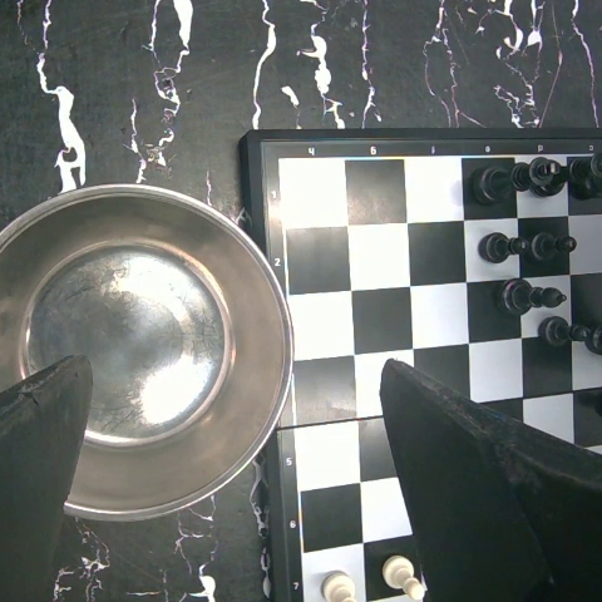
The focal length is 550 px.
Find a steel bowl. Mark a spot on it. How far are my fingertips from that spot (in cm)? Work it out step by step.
Where the fingertips would meet: pixel (234, 371), depth ≈ 14.9 cm
Steel bowl: pixel (121, 279), depth ≈ 25.5 cm
Forward = object depth - fingertip depth = 25.5 - 14.9 = 10.6 cm
Right of the fingertips ≈ -5.4 cm
Down from the fingertips ≈ -3.1 cm
Straight-line distance = √(forward² + right² + down²) = √(10.6² + (-5.4)² + (-3.1)²) = 12.3 cm
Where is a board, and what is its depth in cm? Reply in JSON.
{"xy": [368, 225], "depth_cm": 26.6}
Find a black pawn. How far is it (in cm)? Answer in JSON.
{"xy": [497, 247], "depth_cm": 27.4}
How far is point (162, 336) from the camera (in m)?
0.260
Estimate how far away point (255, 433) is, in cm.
24.0
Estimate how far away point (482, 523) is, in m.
0.088
